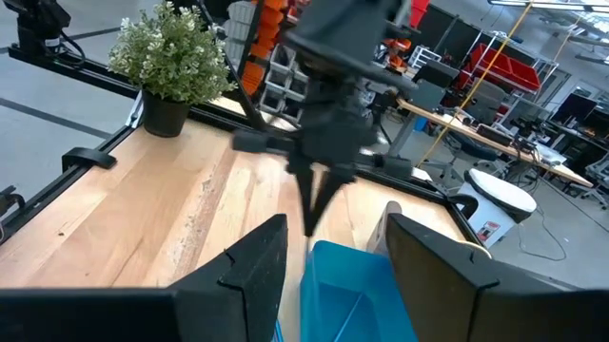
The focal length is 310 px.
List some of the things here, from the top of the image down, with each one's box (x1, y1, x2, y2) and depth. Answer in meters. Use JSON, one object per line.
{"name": "potted plant", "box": [108, 2, 235, 137], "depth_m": 0.462}
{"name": "orange storage bin", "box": [260, 7, 284, 26], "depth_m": 2.405}
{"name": "orange storage bin", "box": [258, 24, 280, 40], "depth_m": 2.533}
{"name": "orange storage bin", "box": [257, 39, 275, 50], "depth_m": 2.557}
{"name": "red plastic bin", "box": [470, 44, 513, 79], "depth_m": 4.319}
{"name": "orange storage bin", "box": [250, 44, 270, 59], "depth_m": 2.607}
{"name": "red plastic bin", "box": [510, 59, 540, 91], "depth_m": 4.283}
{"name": "orange storage bin", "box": [244, 61, 265, 79], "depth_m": 2.651}
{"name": "office chair", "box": [422, 81, 506, 182], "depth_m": 3.019}
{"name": "black computer monitor", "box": [551, 94, 598, 124], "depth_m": 4.612}
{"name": "wooden desk", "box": [398, 99, 593, 187], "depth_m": 2.297}
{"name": "black computer monitor", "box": [579, 109, 609, 139], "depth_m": 4.637}
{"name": "wooden desk", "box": [0, 121, 464, 341], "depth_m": 0.428}
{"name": "office chair", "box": [570, 153, 609, 210], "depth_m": 4.871}
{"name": "white trash can", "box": [459, 169, 537, 248], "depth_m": 1.895}
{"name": "blue plastic bin", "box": [301, 241, 417, 342], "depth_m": 0.427}

